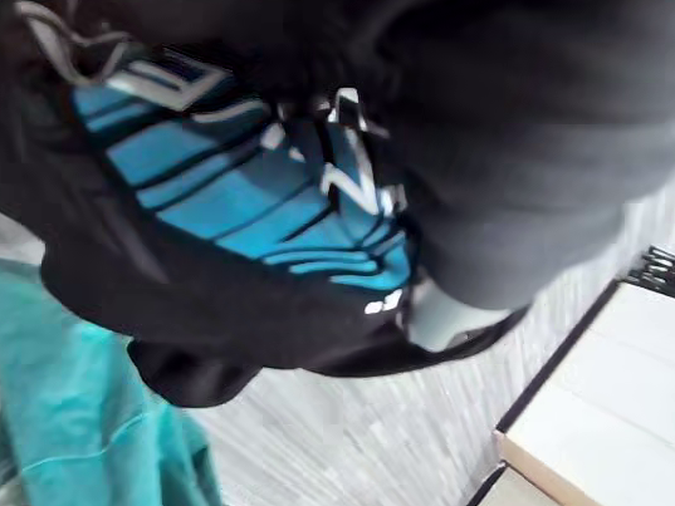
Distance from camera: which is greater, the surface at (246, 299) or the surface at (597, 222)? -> surface at (246, 299)
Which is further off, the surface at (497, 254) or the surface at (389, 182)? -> surface at (389, 182)
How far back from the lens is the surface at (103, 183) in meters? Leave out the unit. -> 0.124
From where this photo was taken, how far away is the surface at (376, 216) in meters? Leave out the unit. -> 0.113
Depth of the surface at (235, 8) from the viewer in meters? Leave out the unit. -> 0.117
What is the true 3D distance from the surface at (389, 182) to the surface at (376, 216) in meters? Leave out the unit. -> 0.010
